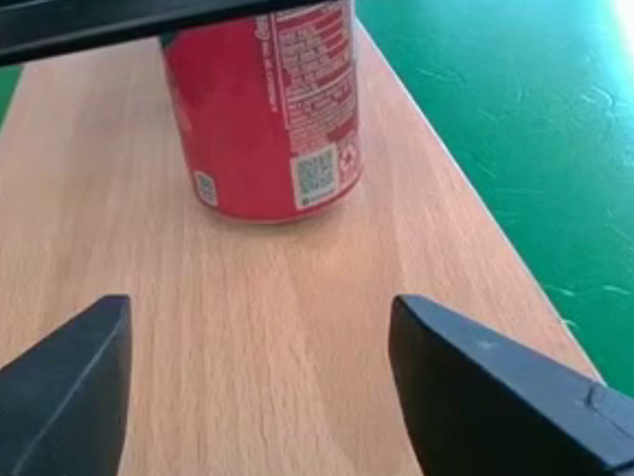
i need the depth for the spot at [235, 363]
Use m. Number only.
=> 0.212
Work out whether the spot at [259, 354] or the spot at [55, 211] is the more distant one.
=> spot at [55, 211]
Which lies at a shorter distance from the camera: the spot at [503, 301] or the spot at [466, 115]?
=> spot at [503, 301]
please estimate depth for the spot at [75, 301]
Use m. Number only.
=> 0.236
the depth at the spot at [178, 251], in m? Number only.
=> 0.255
